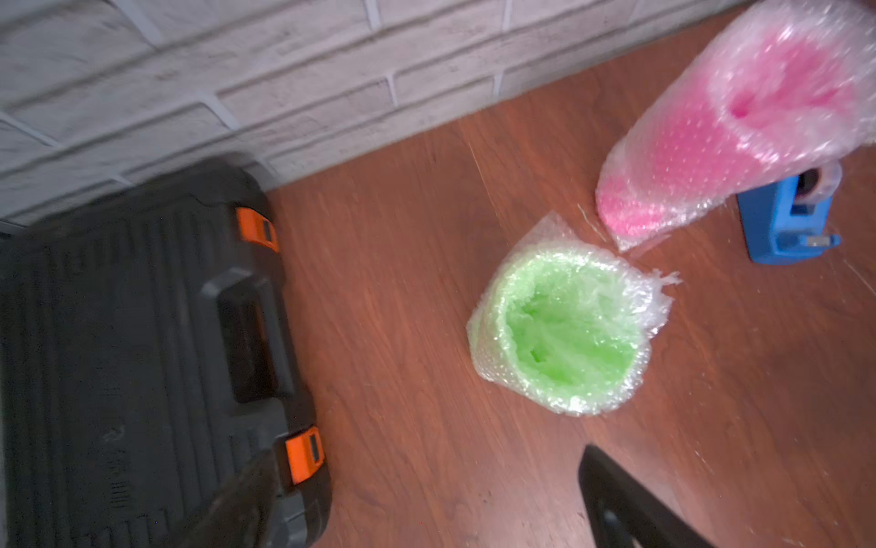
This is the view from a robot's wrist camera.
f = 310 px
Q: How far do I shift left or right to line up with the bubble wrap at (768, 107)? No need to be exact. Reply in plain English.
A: Around 0.24 m to the right.
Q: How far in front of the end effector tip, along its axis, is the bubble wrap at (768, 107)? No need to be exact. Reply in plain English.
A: 0.19 m or so.
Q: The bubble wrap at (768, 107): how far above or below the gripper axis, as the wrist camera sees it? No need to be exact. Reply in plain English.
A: It's 0.09 m up.
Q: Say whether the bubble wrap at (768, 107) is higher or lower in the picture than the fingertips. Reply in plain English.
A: In the picture, the bubble wrap at (768, 107) appears higher than the fingertips.
